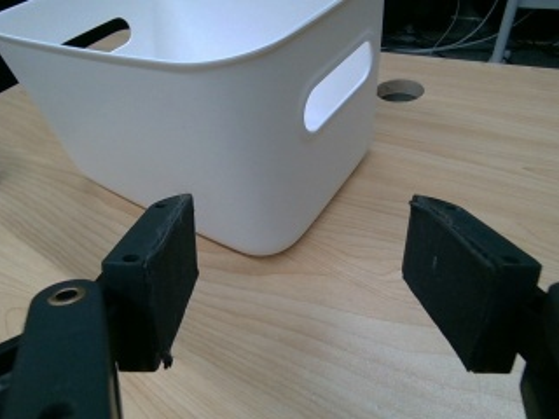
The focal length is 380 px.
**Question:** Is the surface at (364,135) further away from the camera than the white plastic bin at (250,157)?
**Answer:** yes

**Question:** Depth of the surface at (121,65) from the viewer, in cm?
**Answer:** around 18.2 cm

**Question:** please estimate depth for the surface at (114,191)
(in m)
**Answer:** around 0.325 m

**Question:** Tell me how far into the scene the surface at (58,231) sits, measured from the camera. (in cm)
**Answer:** around 32.0 cm

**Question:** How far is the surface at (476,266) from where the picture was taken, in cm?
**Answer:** around 7.5 cm

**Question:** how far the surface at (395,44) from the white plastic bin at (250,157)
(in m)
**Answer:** around 2.012 m

